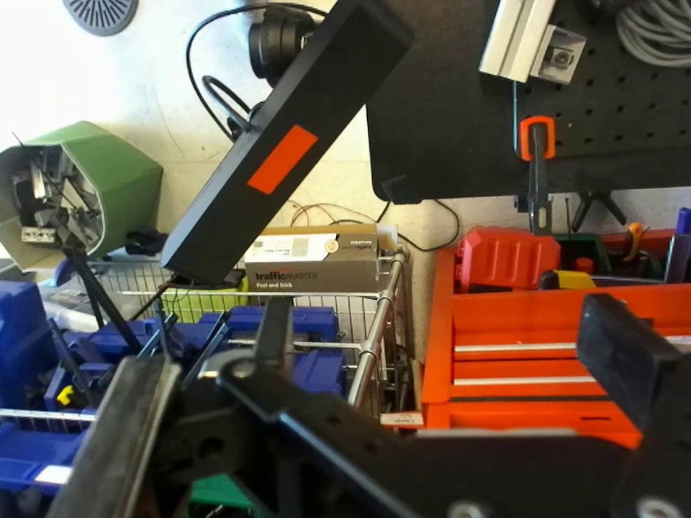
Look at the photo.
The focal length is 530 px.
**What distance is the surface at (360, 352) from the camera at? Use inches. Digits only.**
34.8

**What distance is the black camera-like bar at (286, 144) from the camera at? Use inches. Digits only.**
10.7

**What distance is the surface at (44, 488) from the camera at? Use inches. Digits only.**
26.0

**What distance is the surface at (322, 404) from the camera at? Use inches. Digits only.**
3.7

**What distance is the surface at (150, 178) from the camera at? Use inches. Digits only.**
56.2

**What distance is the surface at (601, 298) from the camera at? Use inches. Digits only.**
5.9

